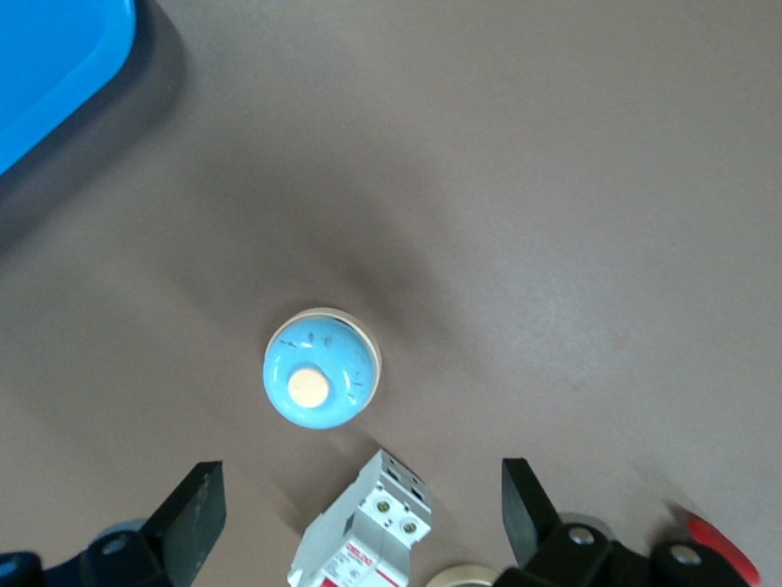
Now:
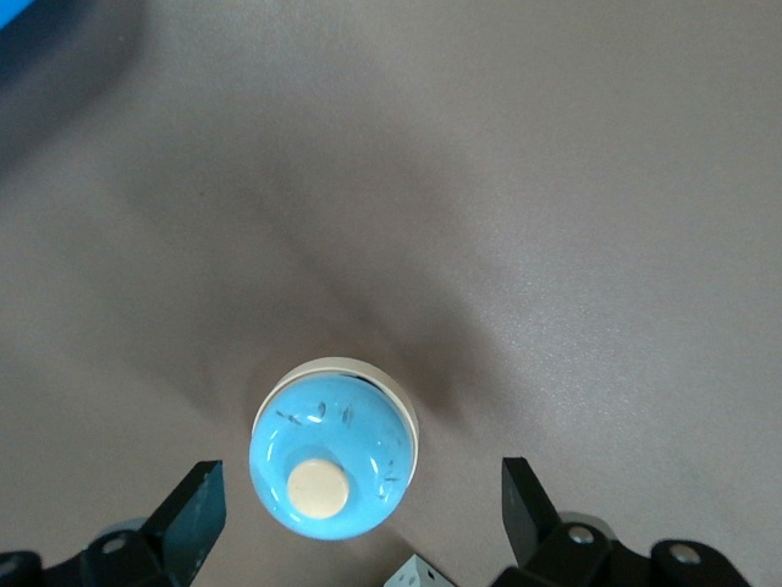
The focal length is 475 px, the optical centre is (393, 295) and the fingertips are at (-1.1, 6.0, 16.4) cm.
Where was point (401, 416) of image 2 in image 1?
[366, 344]
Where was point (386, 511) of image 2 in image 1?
[356, 409]
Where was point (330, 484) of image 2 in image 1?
[316, 385]
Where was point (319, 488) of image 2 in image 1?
[309, 387]
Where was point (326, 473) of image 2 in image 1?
[314, 378]
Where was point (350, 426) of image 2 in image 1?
[329, 349]
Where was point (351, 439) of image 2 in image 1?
[330, 357]
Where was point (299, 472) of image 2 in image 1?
[296, 376]
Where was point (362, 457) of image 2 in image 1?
[337, 369]
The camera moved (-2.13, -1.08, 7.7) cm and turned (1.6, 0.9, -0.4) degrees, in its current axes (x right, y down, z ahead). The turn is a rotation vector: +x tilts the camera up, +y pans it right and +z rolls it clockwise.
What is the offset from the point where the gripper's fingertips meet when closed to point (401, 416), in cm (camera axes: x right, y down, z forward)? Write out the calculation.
Match in image 1: (366, 344)
Lens distortion: small
With the camera's turn undone = (366, 344) rotated by (-1.6, -0.9, 0.4) degrees = (358, 357)
Shift in y = 357 - 416 = -59 px
Pixels from centre = 357 - 295 = 62 px
Depth = (focal length * move down - pixels from centre * move ahead) / shift = (475 * (-1.08) - 62 * 7.7) / (-59) = (-513 - 477.4) / (-59) = -990.4 / (-59) = 16.8 cm
Right of the camera = (x - centre x) * depth / focal length = (401 - 393) * 16.8 / 475 = 0.3 cm
Down from the camera = (y - centre y) * depth / focal length = (416 - 295) * 16.8 / 475 = 4.3 cm
From the fingertips = (right, down, depth) - fingertips = (0.3, 4.3, 16.8) - (-1.1, 6.0, 16.4) = (1.4, -1.7, 0.4) cm
Would closing now pinch that exact spot? maybe
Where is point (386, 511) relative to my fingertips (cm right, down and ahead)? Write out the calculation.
Match in image 1: (356, 409)
Lens distortion: small
With the camera's turn undone = (356, 409) rotated by (-1.6, -0.9, 0.4) degrees = (347, 423)
Shift in y = 423 - 511 = -88 px
Pixels from centre = 423 - 295 = 128 px
Depth = (focal length * move down - pixels from centre * move ahead) / shift = (475 * (-1.08) - 128 * 7.7) / (-88) = (-513 - 985.6) / (-88) = -1498.6 / (-88) = 17.0 cm
Right of the camera = (x - centre x) * depth / focal length = (386 - 393) * 17.0 / 475 = -0.3 cm
Down from the camera = (y - centre y) * depth / focal length = (511 - 295) * 17.0 / 475 = 7.7 cm
From the fingertips = (right, down, depth) - fingertips = (-0.3, 7.7, 17.0) - (-1.1, 6.0, 16.4) = (0.8, 1.7, 0.6) cm
Would closing now pinch that exact spot? no
